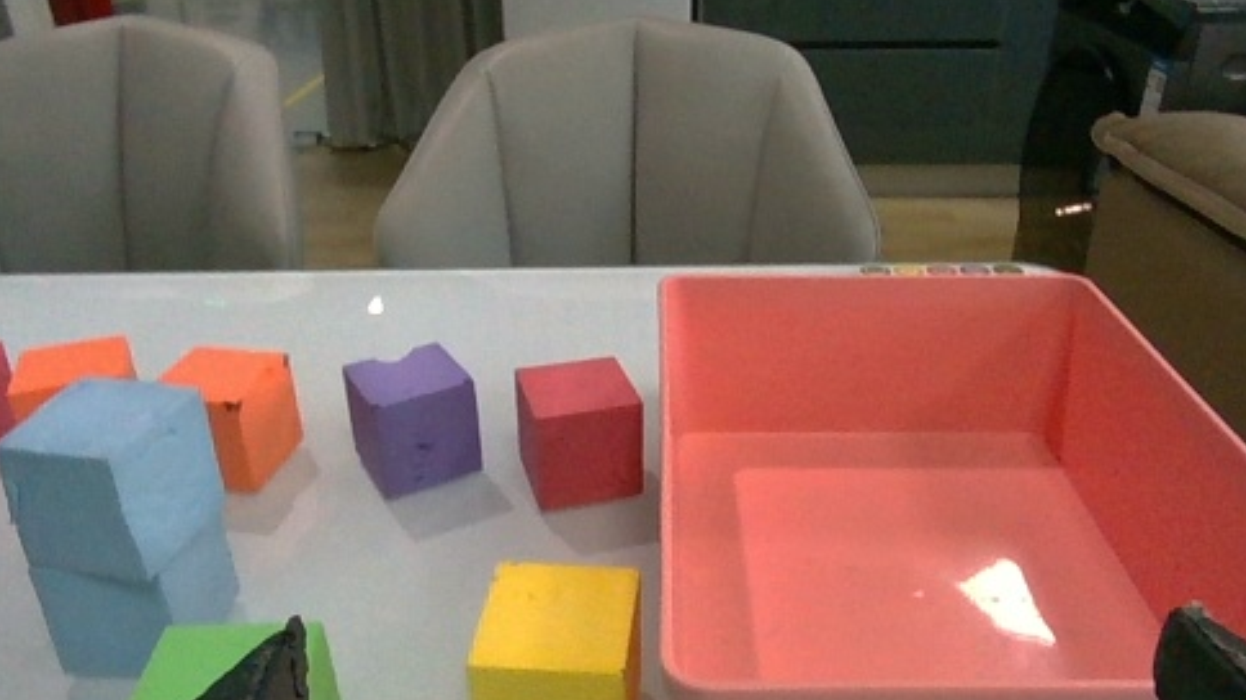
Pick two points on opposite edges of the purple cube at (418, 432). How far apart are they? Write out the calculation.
Real span: about 7.2 cm
Edge pixels: (400, 362), (432, 484)
Span in the image = sqrt((432 - 400)^2 + (484 - 362)^2) = 126 px
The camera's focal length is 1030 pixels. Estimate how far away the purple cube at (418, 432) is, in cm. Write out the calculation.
Distance = focal length * real span / span in the image = 1030 * 7.2 / 126 = 58.9 cm
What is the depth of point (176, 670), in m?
0.37
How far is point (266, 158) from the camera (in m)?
1.04
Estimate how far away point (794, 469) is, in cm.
59.9
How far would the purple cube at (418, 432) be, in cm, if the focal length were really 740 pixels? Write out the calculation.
Distance = focal length * real span / span in the image = 740 * 7.2 / 126 = 42.3 cm
